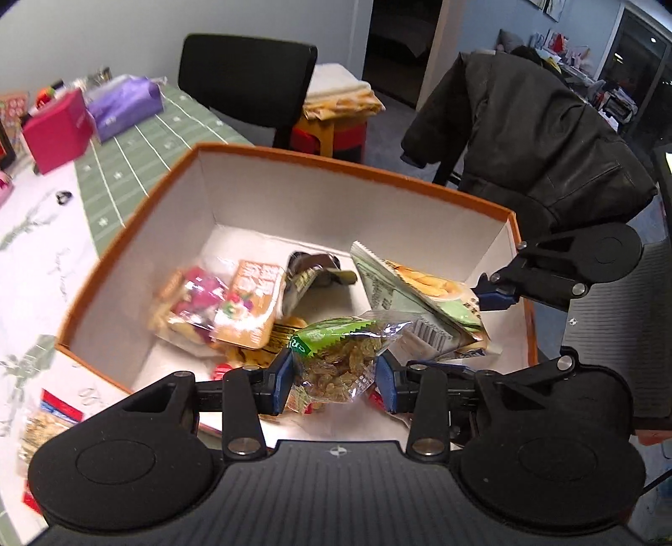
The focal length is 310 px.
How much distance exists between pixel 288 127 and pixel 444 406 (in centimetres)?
56.8

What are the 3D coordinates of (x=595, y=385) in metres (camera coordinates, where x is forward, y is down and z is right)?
(0.086, 0.041, 0.101)

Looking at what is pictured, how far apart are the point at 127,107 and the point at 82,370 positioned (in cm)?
48.6

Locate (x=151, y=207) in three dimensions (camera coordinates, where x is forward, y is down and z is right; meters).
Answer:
(0.213, -0.058, -0.147)

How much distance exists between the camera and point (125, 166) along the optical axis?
0.398m

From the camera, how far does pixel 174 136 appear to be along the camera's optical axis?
447 mm

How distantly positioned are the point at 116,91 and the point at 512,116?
748 millimetres

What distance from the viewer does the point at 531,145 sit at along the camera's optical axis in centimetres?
43.6

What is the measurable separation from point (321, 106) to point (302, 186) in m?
0.653

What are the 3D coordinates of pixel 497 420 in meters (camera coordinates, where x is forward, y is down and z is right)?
(0.064, 0.034, 0.039)

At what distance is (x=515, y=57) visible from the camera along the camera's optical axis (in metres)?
0.455

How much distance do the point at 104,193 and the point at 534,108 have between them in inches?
28.98

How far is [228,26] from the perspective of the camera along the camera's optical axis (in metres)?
0.676

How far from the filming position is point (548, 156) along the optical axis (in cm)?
43.0

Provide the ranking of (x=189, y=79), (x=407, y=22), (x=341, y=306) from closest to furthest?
1. (x=341, y=306)
2. (x=189, y=79)
3. (x=407, y=22)

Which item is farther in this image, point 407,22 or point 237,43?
point 407,22

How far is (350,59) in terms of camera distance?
1093 mm

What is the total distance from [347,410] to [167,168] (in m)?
0.409

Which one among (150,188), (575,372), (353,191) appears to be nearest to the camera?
(575,372)

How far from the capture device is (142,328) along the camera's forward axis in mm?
232

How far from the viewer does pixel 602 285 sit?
10.8 centimetres

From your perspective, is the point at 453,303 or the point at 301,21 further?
the point at 301,21

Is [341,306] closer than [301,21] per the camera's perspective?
Yes
